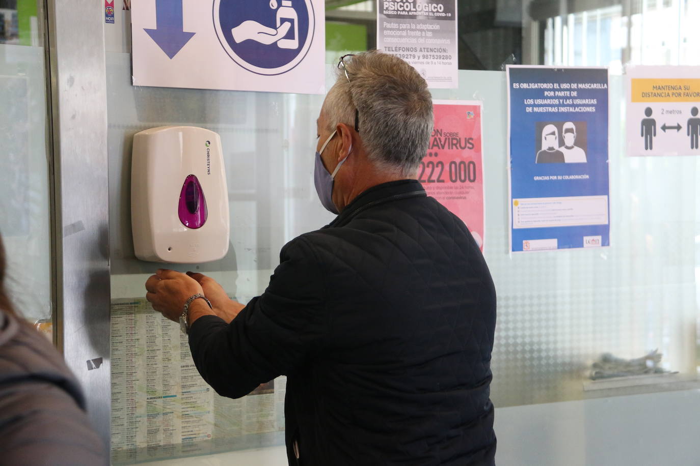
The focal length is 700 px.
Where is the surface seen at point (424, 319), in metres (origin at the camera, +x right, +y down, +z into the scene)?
(0.13, 0.15, 1.22)

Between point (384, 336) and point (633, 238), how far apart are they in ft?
4.26

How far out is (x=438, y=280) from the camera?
1.25m

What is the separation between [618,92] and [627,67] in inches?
3.2

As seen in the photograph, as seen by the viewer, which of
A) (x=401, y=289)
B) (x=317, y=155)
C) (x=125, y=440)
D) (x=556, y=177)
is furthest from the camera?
(x=556, y=177)

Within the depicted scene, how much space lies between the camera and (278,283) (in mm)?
1193

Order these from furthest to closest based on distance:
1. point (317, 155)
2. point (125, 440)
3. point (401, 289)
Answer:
point (125, 440), point (317, 155), point (401, 289)

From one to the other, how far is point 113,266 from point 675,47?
5.87 feet

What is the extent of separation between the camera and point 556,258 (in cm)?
211

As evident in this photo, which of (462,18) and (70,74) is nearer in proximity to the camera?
(70,74)

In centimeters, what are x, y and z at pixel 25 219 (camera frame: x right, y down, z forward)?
(-75, -3, 163)

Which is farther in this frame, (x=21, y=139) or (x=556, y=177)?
(x=556, y=177)

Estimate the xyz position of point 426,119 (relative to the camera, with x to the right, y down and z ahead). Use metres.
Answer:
(0.15, -0.22, 1.34)

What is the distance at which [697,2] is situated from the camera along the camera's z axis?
7.28 ft

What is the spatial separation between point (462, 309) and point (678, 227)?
4.25ft

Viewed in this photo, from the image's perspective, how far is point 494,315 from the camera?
137cm

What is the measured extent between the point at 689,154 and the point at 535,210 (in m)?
0.60

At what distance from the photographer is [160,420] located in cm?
176

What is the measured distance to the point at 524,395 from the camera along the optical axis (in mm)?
2100

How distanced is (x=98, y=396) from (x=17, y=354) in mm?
1171

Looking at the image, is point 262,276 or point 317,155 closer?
point 317,155

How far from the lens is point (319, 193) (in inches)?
58.9

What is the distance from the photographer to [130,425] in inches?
68.1
